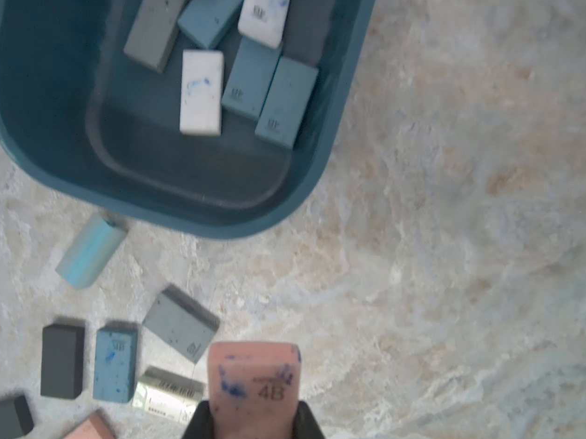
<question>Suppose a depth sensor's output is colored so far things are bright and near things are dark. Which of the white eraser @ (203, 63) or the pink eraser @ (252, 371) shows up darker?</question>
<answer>The pink eraser.</answer>
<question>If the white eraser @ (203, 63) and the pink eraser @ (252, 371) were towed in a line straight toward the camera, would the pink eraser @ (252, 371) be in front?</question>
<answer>Yes.</answer>
